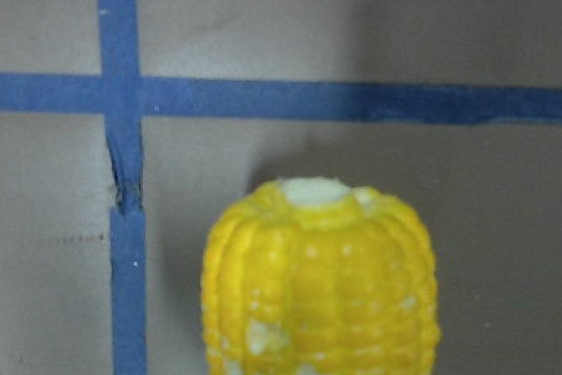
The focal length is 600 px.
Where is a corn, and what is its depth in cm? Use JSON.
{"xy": [321, 331], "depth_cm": 10.8}
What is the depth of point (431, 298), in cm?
12.0
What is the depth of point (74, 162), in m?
0.16
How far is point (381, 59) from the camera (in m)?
0.15
